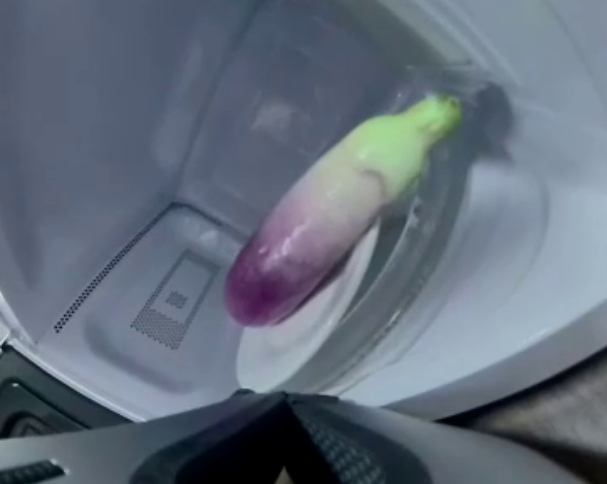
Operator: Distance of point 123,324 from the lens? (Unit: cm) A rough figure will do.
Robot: The z-distance from the camera to point 123,324 is 20 centimeters.
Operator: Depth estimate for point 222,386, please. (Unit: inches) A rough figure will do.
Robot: From where the picture was taken, point 222,386 is about 8 inches away.
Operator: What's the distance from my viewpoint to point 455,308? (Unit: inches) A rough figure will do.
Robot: The depth of point 455,308 is 3 inches.
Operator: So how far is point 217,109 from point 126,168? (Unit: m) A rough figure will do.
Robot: Measured point to point, point 217,109 and point 126,168 are 0.12 meters apart.
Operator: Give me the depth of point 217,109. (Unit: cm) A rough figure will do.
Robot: Point 217,109 has a depth from the camera of 26 centimeters.
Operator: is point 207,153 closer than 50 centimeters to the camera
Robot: yes
